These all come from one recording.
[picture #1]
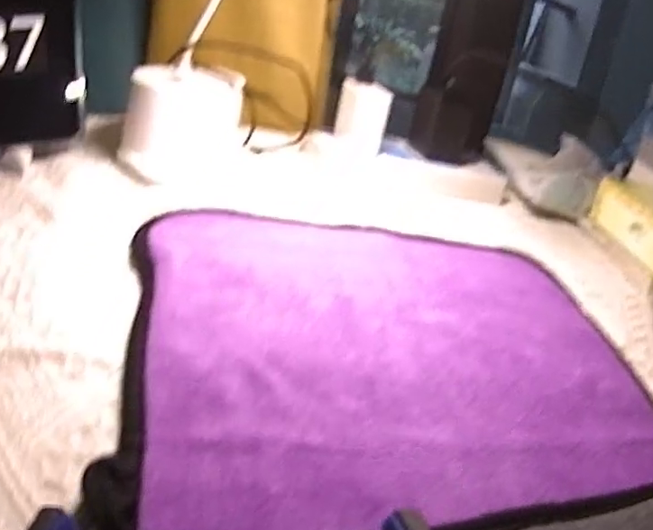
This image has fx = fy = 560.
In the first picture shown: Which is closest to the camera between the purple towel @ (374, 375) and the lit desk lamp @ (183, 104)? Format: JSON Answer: {"value": "purple towel"}
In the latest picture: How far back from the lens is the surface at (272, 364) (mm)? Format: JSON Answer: {"value_mm": 238}
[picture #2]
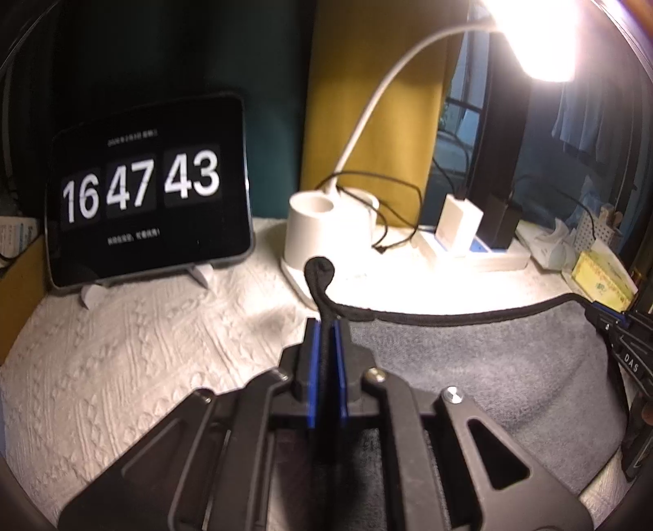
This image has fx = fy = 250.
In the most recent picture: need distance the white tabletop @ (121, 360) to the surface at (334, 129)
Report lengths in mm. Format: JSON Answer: {"value_mm": 289}
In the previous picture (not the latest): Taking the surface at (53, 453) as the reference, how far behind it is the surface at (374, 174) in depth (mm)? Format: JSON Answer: {"value_mm": 306}
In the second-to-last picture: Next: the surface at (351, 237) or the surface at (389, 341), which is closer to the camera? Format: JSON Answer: {"value": "surface at (389, 341)"}
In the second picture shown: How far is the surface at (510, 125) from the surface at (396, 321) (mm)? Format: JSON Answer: {"value_mm": 453}
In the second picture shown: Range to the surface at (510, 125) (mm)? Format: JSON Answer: {"value_mm": 316}
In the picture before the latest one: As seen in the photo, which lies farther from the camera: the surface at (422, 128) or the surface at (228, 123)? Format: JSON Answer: {"value": "surface at (422, 128)"}
